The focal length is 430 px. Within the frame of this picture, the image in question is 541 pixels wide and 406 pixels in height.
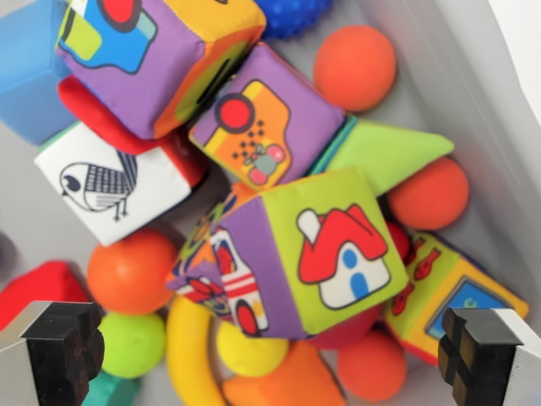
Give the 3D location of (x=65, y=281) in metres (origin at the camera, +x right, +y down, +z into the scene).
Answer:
(-0.191, 0.069, 0.390)

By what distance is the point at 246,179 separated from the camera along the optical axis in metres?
0.288

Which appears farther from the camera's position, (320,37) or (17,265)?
(17,265)

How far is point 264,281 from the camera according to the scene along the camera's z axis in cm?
22.5

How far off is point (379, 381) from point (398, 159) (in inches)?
7.79

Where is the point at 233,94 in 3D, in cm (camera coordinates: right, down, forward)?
(-2.7, -7.1, 27.3)

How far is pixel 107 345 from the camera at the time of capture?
362 mm

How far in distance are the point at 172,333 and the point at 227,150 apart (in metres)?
0.194

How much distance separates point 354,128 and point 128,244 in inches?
7.55

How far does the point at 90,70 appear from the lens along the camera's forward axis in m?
0.247

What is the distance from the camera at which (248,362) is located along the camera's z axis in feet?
1.192

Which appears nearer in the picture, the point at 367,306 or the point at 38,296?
the point at 367,306

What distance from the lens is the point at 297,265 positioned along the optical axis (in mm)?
211

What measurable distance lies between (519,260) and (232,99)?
10.20 inches

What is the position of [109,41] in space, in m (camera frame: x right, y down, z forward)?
(-0.090, -0.088, 0.233)

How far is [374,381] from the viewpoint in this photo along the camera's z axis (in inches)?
14.49

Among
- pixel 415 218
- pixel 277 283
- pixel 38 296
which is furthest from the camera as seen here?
pixel 38 296

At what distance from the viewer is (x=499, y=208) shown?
32.6 centimetres

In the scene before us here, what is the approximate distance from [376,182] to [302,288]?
11.5 cm

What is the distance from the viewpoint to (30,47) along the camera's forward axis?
30.6 cm

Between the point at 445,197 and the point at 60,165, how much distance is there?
0.897 feet

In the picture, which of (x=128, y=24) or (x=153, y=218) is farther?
(x=153, y=218)

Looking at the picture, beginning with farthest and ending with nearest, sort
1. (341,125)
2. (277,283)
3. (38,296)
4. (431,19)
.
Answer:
(38,296) → (341,125) → (431,19) → (277,283)
